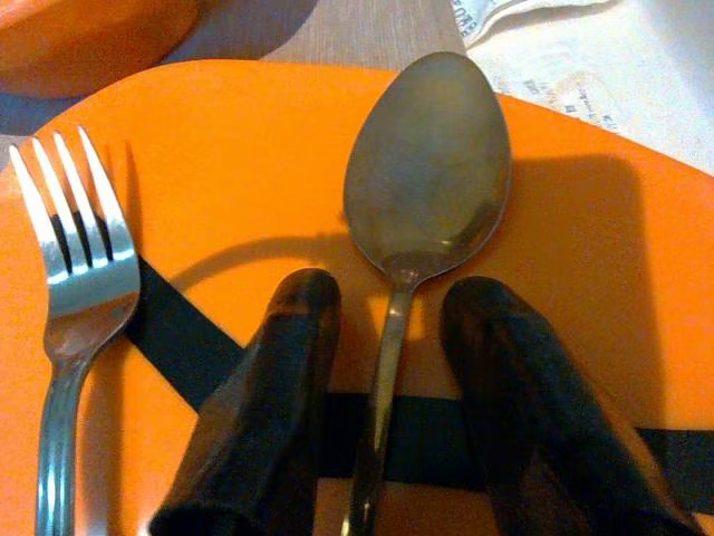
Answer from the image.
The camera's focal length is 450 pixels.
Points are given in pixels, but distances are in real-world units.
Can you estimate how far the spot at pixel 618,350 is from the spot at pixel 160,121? Just about 136 millimetres.
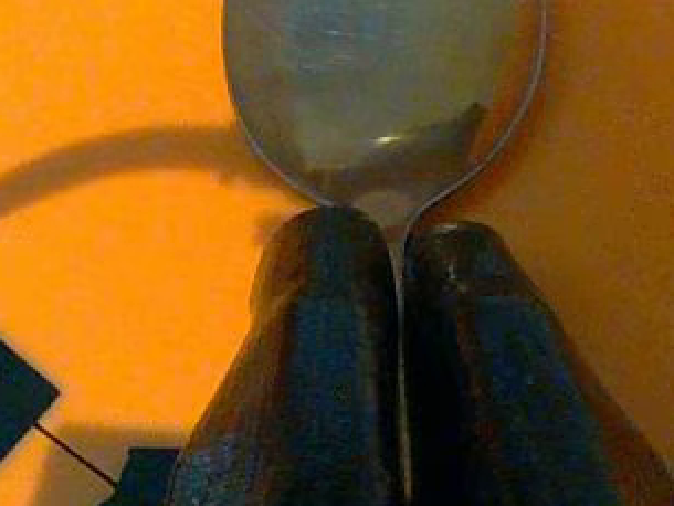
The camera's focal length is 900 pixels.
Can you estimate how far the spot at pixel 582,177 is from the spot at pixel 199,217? Just about 47 millimetres.
